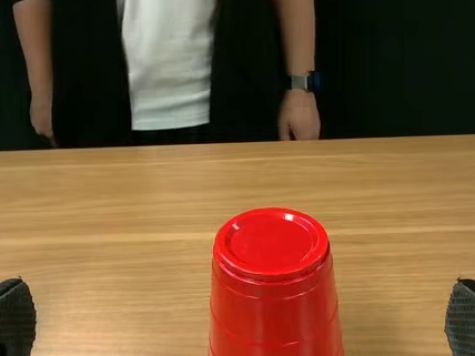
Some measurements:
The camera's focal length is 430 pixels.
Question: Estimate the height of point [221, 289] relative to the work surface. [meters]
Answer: 0.097 m

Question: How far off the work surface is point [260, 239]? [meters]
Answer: 0.113 m

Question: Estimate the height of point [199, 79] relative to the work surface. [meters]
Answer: 0.083 m

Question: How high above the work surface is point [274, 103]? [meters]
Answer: 0.041 m

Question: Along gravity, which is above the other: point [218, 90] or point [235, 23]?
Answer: Point [235, 23]

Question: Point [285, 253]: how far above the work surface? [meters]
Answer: 0.114 m

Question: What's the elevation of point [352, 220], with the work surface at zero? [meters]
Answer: 0.000 m

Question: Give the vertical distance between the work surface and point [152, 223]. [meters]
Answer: 0.000 m

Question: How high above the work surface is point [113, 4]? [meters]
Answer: 0.203 m

